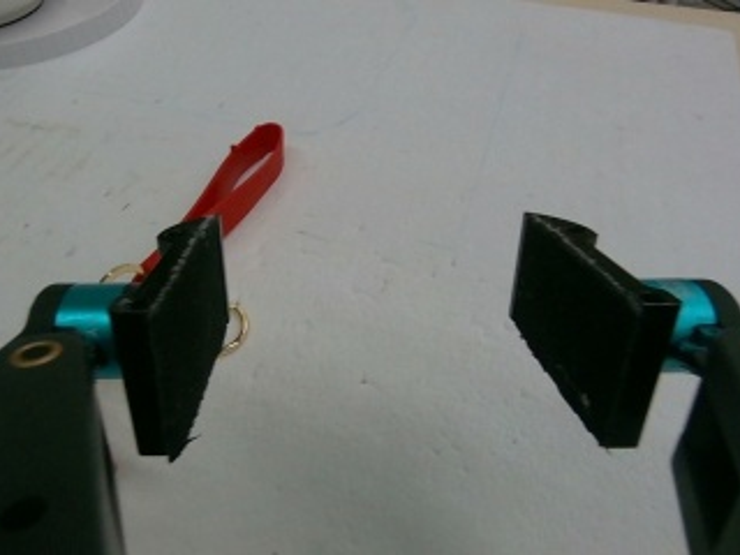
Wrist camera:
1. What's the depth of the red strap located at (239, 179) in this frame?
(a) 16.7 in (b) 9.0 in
(b)
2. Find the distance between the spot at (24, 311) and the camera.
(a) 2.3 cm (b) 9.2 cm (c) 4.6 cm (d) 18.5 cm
(d)
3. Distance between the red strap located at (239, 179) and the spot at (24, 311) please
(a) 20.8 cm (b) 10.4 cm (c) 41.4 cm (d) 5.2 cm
(b)
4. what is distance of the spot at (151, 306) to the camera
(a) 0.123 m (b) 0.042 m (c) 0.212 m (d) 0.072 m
(d)
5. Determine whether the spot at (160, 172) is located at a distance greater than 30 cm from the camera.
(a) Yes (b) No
(b)
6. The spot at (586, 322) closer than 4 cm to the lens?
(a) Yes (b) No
(b)
